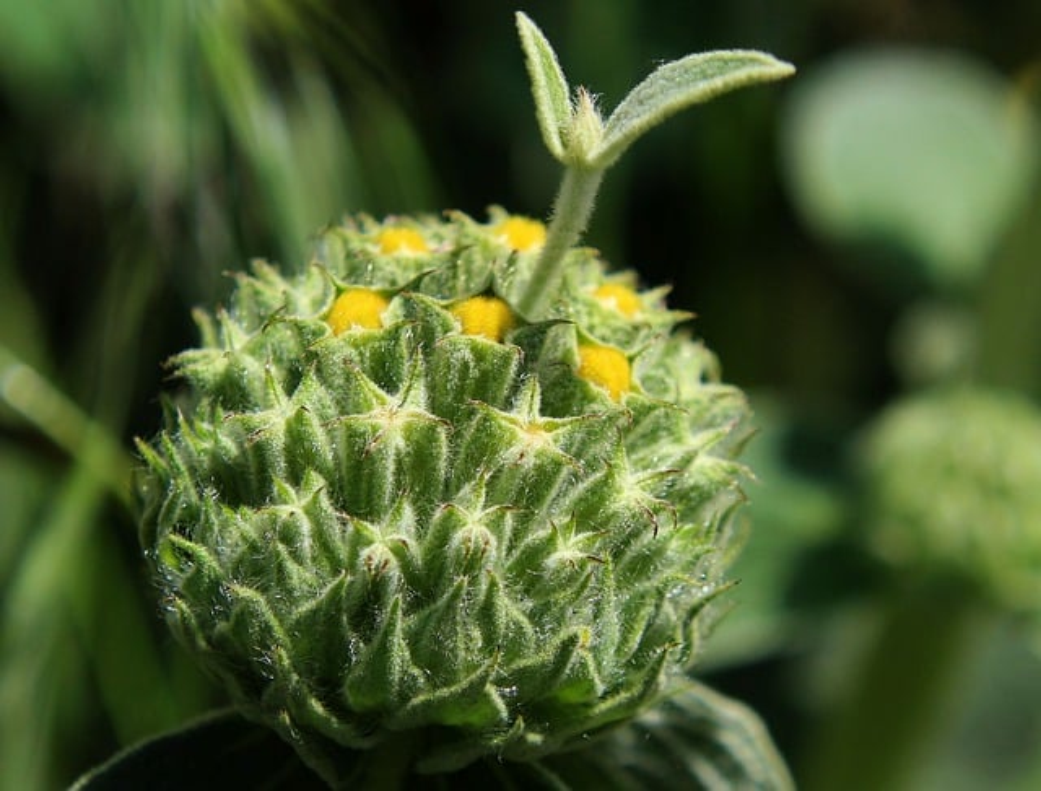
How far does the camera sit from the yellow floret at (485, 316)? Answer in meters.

Roughly 0.162 m from the viewpoint.

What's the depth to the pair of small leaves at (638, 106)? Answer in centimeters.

14.9 cm.

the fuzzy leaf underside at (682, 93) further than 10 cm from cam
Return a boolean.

True

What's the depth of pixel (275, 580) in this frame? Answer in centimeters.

15.4 cm, roughly.

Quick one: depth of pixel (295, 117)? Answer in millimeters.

About 233 mm from the camera.

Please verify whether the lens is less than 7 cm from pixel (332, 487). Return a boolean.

False

